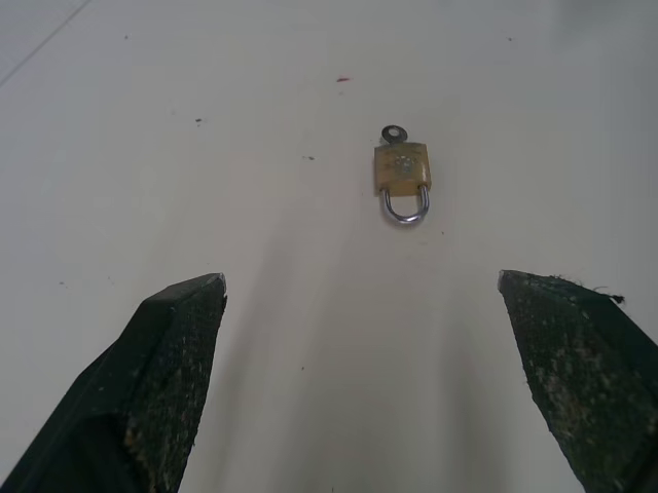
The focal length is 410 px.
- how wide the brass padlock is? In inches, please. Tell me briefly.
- Approximately 0.9 inches.
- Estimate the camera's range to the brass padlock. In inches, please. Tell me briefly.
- 6.9 inches from the camera.
